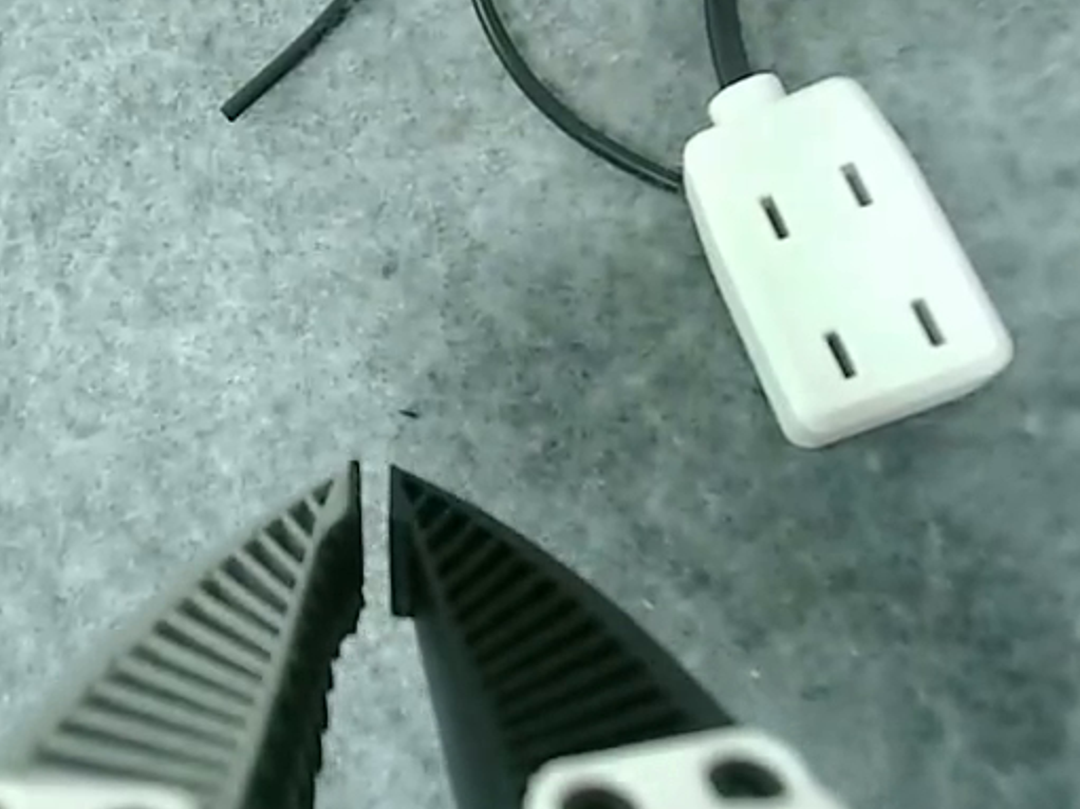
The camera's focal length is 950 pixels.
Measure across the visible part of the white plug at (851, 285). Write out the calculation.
Real size ≈ 5.7 cm
Edge pixels: (756, 76), (910, 415)
Apparent size = √((910 − 756)² + (415 − 76)²) = 372 px
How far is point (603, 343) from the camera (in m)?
0.161
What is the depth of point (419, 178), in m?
0.174
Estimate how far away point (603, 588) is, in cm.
15.6
